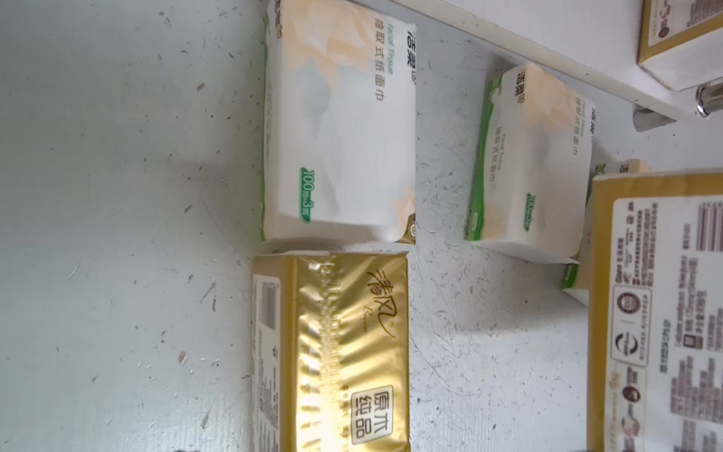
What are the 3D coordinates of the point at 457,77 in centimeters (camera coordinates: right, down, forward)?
(8.3, -11.8, 33.1)

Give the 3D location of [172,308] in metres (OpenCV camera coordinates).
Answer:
(-0.109, 0.046, 0.225)

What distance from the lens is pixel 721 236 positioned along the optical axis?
166 mm

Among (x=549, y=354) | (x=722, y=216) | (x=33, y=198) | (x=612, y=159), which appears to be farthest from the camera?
(x=612, y=159)

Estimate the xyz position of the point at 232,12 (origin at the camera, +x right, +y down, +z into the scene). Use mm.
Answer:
(-80, -124, 255)

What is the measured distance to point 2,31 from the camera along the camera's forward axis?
0.681 ft

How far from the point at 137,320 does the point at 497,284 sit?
273mm

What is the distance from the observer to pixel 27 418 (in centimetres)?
19.4

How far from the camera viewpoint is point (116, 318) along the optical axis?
0.214 meters

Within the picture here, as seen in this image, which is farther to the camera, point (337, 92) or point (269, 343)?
point (337, 92)

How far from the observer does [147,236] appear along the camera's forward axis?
224 millimetres

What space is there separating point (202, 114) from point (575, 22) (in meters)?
0.284

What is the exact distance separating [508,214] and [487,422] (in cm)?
17.3

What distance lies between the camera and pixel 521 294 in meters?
0.344

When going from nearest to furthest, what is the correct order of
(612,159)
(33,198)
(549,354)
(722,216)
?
(722,216) < (33,198) < (549,354) < (612,159)

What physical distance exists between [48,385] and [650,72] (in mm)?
491

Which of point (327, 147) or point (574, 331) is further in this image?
point (574, 331)

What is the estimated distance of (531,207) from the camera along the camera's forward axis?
0.925 feet

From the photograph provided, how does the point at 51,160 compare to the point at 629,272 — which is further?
the point at 51,160

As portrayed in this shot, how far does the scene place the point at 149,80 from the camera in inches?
9.14

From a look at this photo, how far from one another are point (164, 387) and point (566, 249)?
11.74 inches

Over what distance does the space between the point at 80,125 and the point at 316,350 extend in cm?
17.0

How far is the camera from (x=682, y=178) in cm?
17.5
